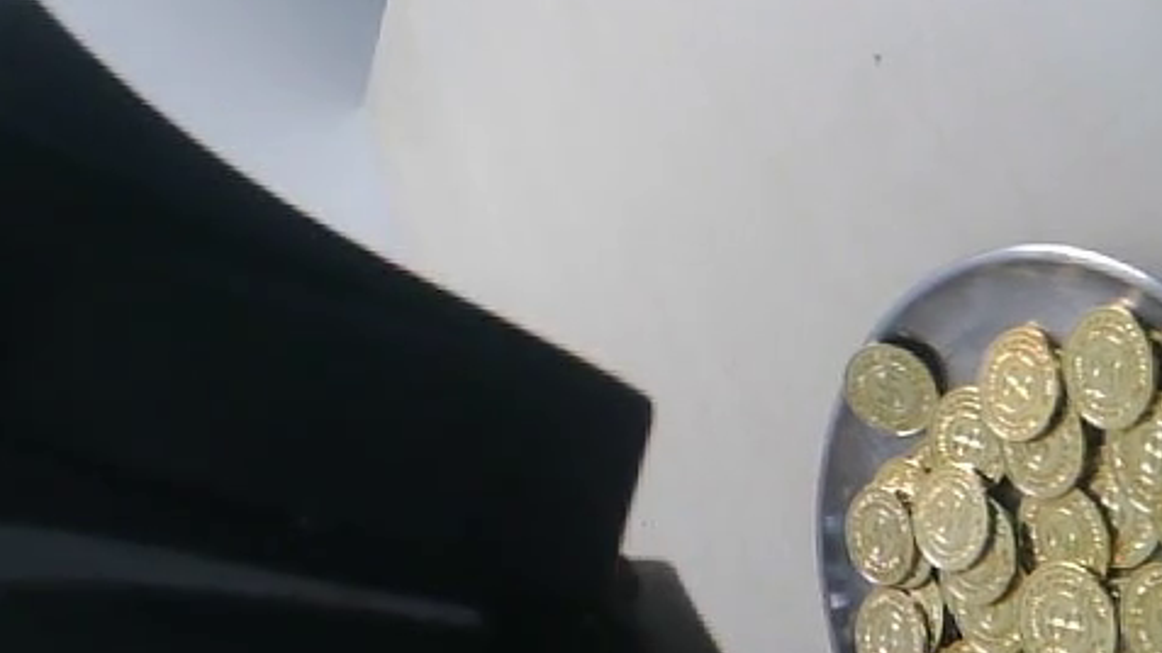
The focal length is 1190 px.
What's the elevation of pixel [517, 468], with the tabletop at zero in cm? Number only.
24.5
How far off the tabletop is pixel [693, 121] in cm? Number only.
0.0
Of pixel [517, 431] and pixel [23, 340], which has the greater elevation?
pixel [23, 340]
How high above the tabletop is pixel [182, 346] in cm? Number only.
27.2
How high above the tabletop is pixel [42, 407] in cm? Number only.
28.1
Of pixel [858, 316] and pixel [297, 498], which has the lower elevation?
pixel [858, 316]
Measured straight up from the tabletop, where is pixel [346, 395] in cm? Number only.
25.9
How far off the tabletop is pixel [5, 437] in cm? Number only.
28.3
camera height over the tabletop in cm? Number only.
28.2
